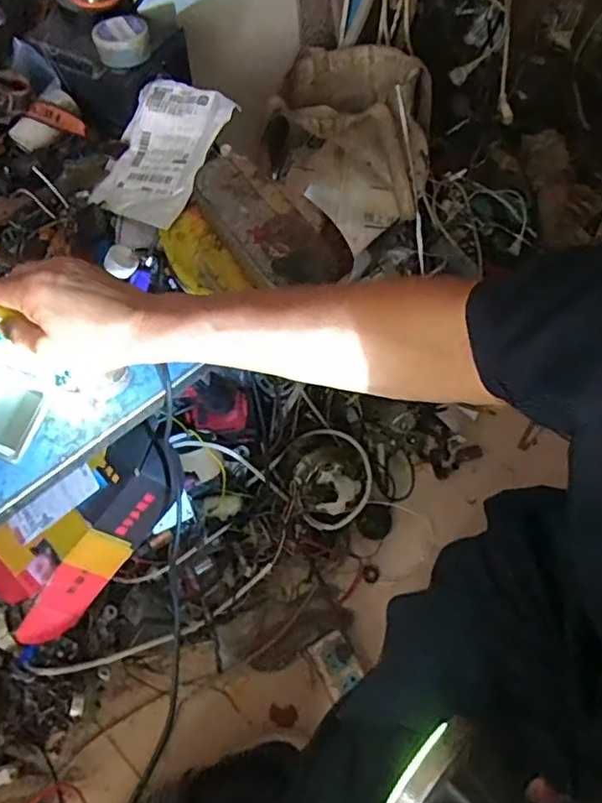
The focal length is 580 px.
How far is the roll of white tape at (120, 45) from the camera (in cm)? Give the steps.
Edges: (92, 41), (149, 41)
Real size: about 5.9 cm
Size in pixels = 149 - 92 = 57 px
Depth = focal length * real size / size in pixels = 580 * 5.9 / 57 = 60.0 cm
